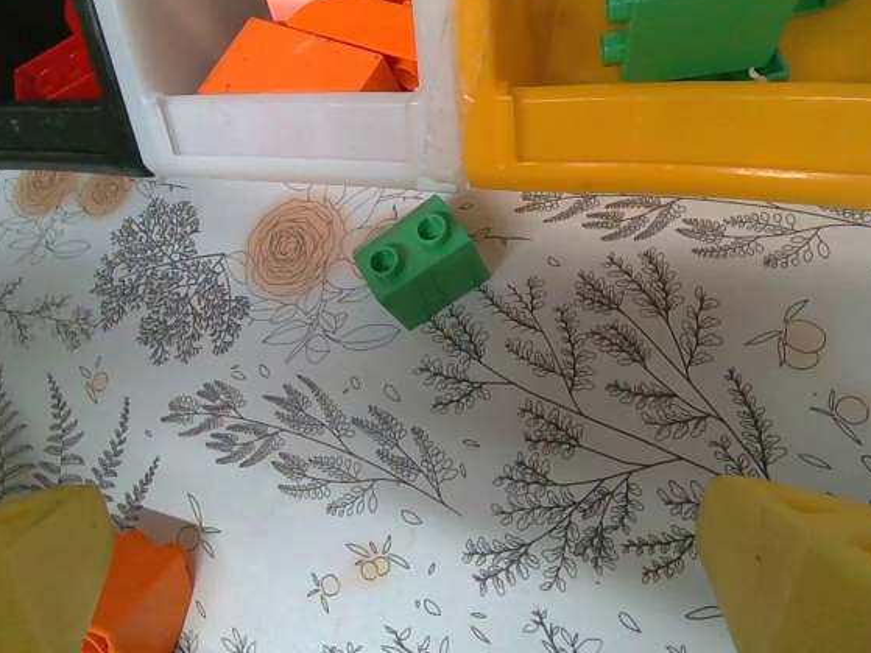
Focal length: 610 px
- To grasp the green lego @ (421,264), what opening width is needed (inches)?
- The width across the green lego @ (421,264) works out to 1.2 inches.
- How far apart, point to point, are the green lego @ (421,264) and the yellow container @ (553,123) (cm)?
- A straight line from the green lego @ (421,264) to the yellow container @ (553,123) would be 5.1 centimetres long.
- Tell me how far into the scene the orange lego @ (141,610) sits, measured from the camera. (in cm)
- Measured from the camera, the orange lego @ (141,610) is 16.9 centimetres away.
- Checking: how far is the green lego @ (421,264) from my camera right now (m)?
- The camera is separated from the green lego @ (421,264) by 0.171 metres.
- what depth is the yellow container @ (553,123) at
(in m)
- In this image, the depth of the yellow container @ (553,123) is roughly 0.159 metres.
